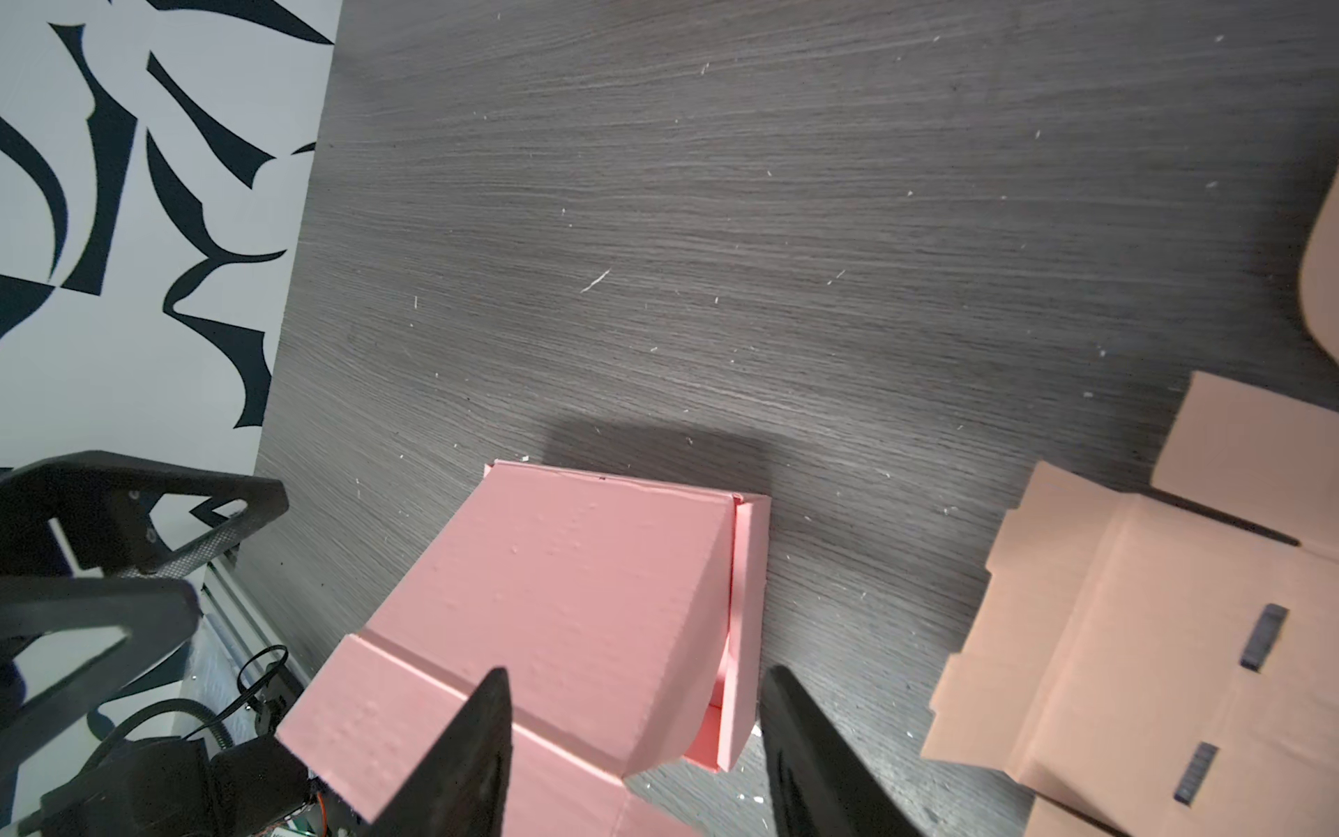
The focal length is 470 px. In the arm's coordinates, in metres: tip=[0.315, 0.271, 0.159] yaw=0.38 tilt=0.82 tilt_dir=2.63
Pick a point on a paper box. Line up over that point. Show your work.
Paper box: pixel (583, 579)
Where the gripper would land: (811, 578)
Offset right in the picture ≈ -0.068 m
Offset up in the picture ≈ 0.005 m
Picture right, in the arm's axes = (cos(yaw), sin(yaw)) = (cos(0.38), sin(0.38)) = (0.929, 0.371)
Picture up, in the arm's axes = (-sin(yaw), cos(yaw)) = (-0.371, 0.929)
Move = offset right · picture right + offset up · picture up = -0.068 · (0.929, 0.371) + 0.005 · (-0.371, 0.929) = (-0.065, -0.021) m
New position = tip + move = (0.315, 0.271) + (-0.065, -0.021) = (0.250, 0.250) m
Length of the move = √((-0.065)² + (-0.021)²) = 0.068 m
Lined up to begin with (within 0.02 m)? 0.068 ≥ 0.02, so no
